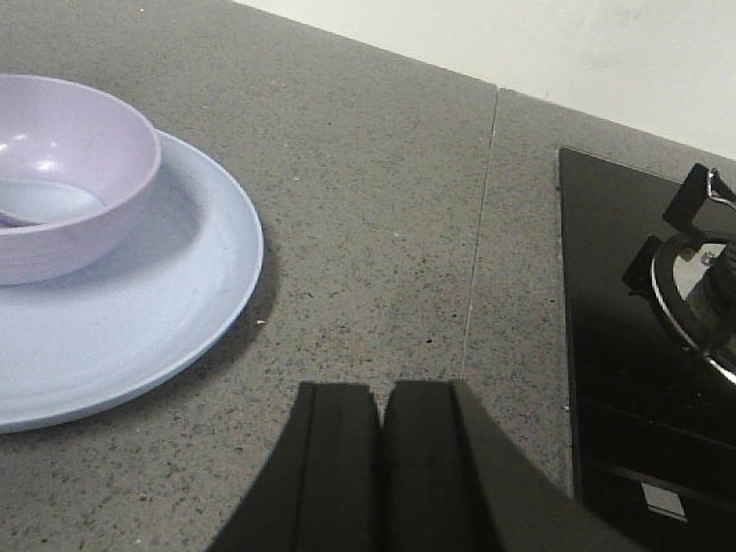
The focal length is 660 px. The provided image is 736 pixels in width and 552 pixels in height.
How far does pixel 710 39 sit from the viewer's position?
0.585 meters

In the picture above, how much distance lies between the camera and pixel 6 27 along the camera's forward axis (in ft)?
1.674

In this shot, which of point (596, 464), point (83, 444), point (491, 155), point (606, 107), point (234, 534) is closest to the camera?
point (234, 534)

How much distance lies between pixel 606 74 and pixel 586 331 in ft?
1.111

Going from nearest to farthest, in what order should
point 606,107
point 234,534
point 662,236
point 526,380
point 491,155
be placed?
point 234,534, point 526,380, point 662,236, point 491,155, point 606,107

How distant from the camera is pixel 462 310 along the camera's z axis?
38.6 cm

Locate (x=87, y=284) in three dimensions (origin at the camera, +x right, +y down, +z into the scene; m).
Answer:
(-0.134, 0.004, 0.320)

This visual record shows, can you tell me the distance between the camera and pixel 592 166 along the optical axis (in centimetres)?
55.5

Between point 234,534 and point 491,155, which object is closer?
point 234,534

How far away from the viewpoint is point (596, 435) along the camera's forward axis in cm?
32.9

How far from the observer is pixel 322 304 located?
0.359 meters

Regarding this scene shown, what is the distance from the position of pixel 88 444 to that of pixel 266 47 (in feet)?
1.386

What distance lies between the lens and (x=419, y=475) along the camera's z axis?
0.088m

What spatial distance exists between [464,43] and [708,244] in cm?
30.0

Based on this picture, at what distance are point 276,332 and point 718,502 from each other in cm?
22.6

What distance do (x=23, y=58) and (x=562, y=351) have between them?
1.399 feet

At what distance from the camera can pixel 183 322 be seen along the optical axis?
1.028 ft

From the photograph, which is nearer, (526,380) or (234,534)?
(234,534)

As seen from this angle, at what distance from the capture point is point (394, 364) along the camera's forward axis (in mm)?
341

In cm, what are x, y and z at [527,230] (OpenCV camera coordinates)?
(11.3, -3.3, 46.7)

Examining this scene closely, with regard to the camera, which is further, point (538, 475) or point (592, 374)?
point (592, 374)

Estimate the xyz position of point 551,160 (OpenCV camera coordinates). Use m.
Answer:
(0.156, -0.098, 0.557)

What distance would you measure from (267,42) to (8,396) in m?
0.428
